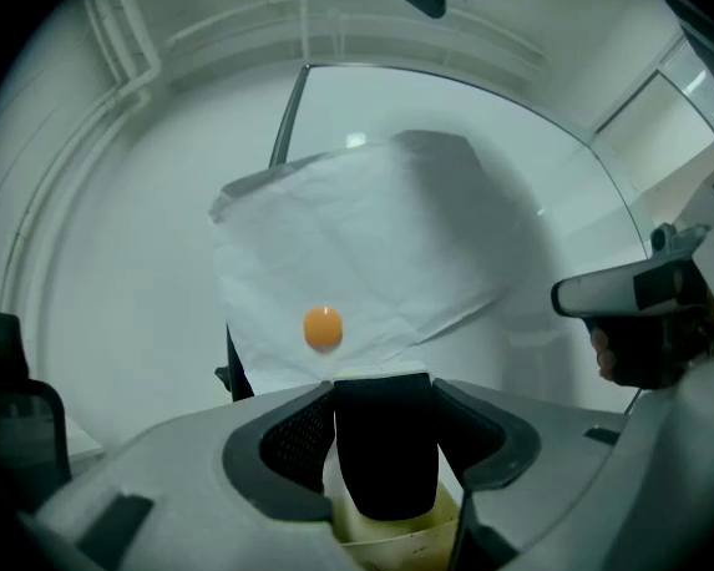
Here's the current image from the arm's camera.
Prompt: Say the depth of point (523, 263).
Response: 15.4 cm

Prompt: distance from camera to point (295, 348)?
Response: 13.6 cm

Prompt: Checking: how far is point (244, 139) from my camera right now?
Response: 21.4 cm

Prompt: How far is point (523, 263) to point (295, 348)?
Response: 23.3 cm

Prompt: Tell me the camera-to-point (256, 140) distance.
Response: 21.2 cm

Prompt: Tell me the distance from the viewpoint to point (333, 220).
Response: 16.3 cm

